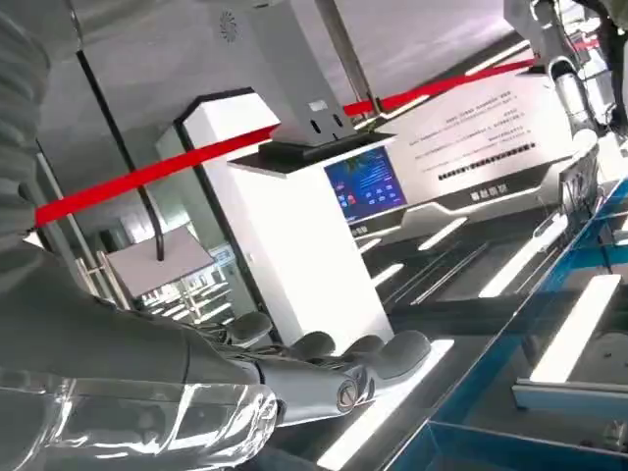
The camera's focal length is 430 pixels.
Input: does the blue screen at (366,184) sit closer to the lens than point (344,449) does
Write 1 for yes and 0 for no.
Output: 0
